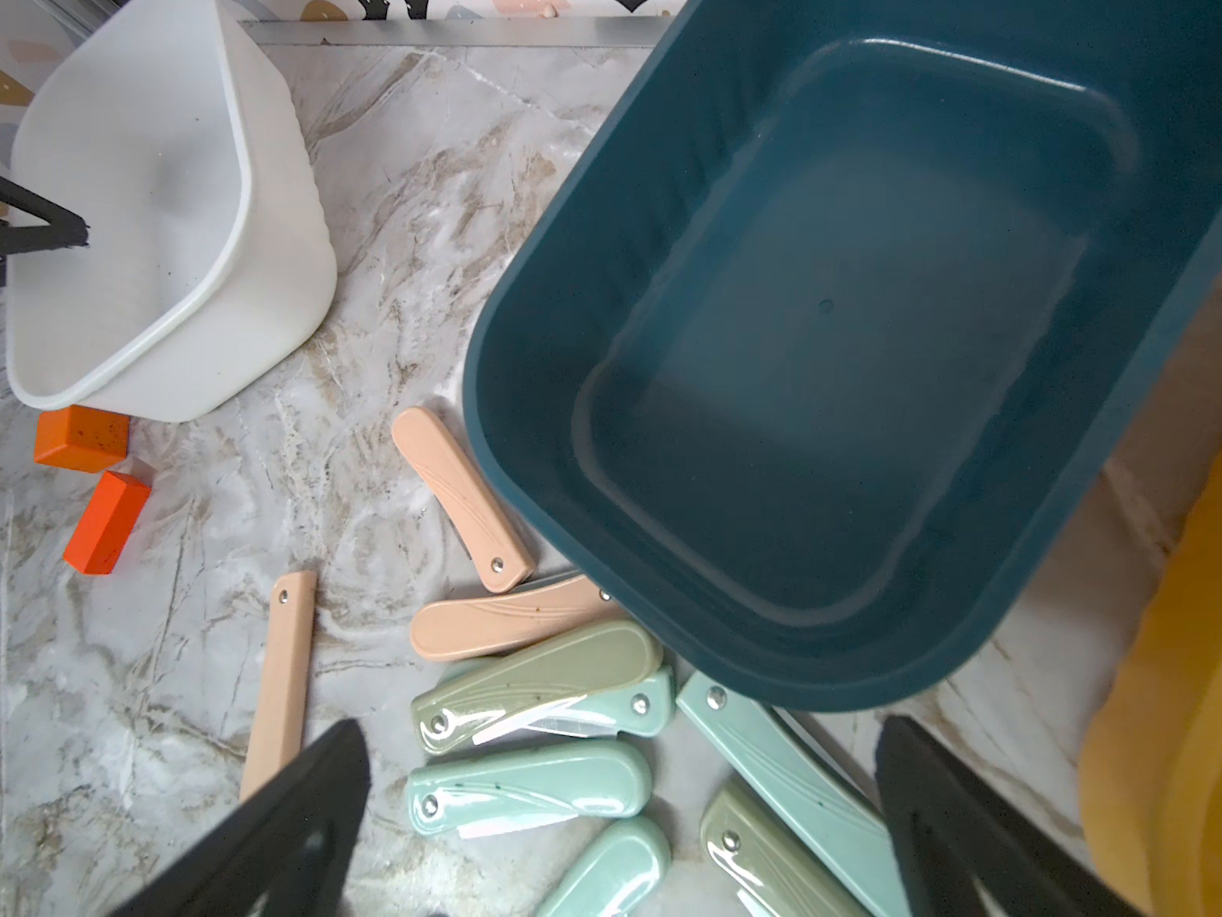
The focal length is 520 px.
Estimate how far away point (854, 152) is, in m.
0.214
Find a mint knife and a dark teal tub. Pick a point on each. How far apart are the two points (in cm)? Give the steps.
Mint knife: pixel (825, 811), depth ≈ 15.9 cm
Dark teal tub: pixel (851, 290), depth ≈ 20.1 cm
Difference across the image ≈ 16.2 cm
Depth difference = 20.1 − 15.9 = 4.2 cm
Distance = √(difference across the image² + depth difference²) = √(16.2² + 4.2²) = 16.7 cm
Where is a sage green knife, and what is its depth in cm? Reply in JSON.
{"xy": [608, 656], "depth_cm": 18.1}
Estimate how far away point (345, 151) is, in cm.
32.3
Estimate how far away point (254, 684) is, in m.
0.248
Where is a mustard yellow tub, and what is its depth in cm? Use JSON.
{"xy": [1192, 844], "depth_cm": 9.4}
